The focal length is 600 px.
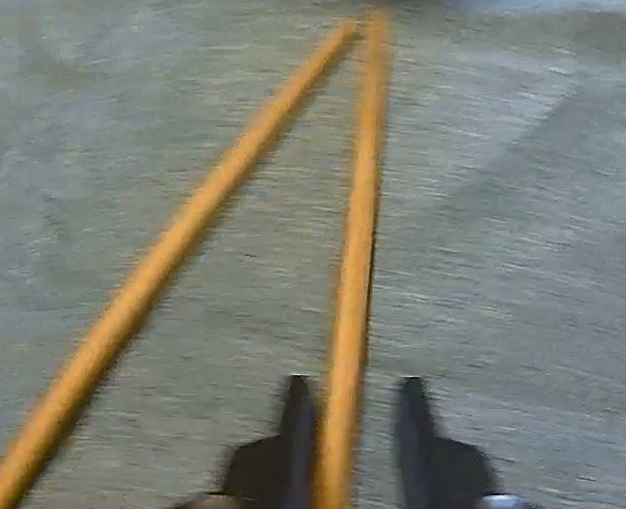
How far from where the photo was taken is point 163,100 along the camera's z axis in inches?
6.94

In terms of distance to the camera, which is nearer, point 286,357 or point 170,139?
point 286,357

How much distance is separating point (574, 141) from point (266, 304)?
10.0 cm

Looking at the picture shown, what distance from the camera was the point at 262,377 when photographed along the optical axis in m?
0.132

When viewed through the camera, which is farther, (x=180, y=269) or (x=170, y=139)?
(x=170, y=139)

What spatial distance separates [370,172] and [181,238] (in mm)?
52

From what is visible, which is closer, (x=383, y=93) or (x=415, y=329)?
(x=415, y=329)

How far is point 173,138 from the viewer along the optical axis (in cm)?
16.8

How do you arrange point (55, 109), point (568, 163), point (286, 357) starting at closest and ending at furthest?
point (286, 357), point (568, 163), point (55, 109)

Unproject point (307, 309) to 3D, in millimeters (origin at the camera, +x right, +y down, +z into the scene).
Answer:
(-1, 13, 140)

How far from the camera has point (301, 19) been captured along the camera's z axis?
0.191m

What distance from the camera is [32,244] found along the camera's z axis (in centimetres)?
15.3

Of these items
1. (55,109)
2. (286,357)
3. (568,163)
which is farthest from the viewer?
(55,109)

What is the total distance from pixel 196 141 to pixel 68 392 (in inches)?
3.11

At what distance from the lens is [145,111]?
17.5cm

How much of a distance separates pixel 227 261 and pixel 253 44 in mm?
81

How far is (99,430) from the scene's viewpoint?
0.418 ft

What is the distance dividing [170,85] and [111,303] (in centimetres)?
7.7

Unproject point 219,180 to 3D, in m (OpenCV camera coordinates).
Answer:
(-0.025, -0.019, 0.155)

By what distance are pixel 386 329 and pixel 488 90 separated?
3.31 inches

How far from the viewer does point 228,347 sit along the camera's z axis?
13.6cm

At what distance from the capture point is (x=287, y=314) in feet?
0.458

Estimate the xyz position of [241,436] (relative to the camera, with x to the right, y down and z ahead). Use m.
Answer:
(-0.016, 0.040, 0.125)
